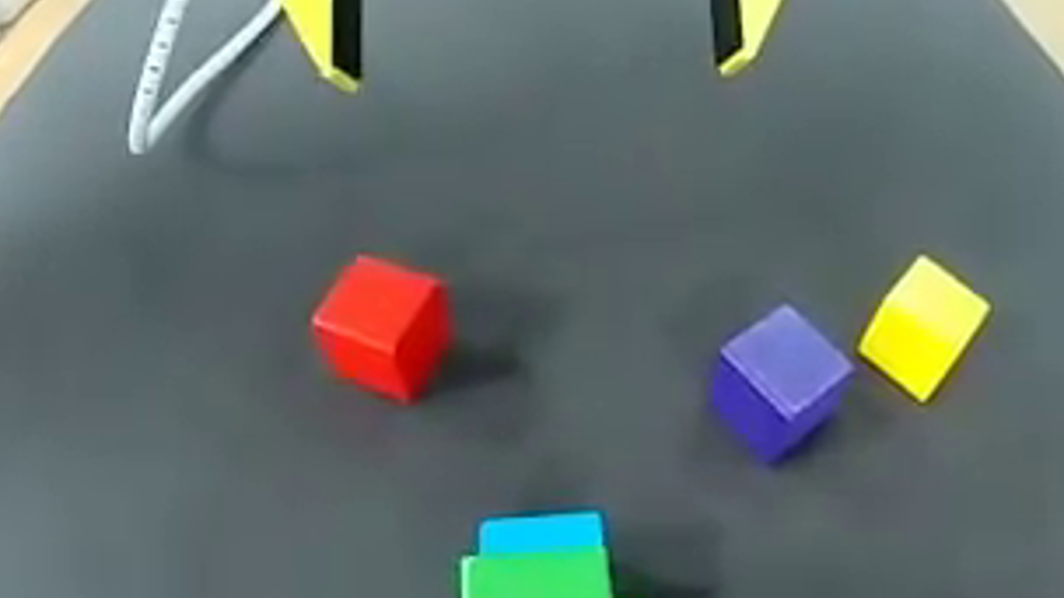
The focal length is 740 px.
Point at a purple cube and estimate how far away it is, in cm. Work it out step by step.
Pixel: (782, 379)
Opposite edges: (733, 424), (820, 337)
Span in pixels = sqrt((820 - 733)^2 + (424 - 337)^2) = 123 px
Physical span ≈ 3.7 cm
Distance = focal length * physical span / span in pixels = 740 * 3.7 / 123 = 22.3 cm
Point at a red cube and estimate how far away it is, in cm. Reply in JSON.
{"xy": [383, 319], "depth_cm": 21.4}
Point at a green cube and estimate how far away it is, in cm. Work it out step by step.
Pixel: (540, 582)
Opposite edges: (463, 585), (609, 581)
Span in pixels = sqrt((609 - 463)^2 + (585 - 581)^2) = 146 px
Physical span ≈ 2.9 cm
Distance = focal length * physical span / span in pixels = 740 * 2.9 / 146 = 14.7 cm
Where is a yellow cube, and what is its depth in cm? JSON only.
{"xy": [929, 319], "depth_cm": 22.0}
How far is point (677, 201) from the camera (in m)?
0.284
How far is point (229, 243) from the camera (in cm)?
26.8
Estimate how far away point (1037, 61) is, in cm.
37.3
